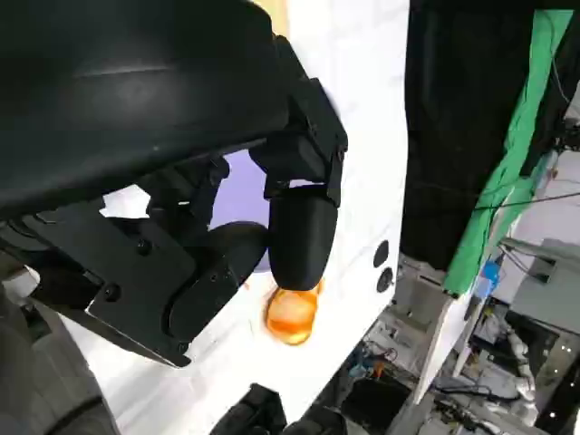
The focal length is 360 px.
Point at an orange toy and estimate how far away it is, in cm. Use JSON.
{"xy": [293, 314], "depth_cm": 43.8}
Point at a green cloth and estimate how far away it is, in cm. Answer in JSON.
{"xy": [507, 153], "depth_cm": 83.5}
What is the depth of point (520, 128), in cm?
83.0
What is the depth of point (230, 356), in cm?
41.8
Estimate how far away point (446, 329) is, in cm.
125.6
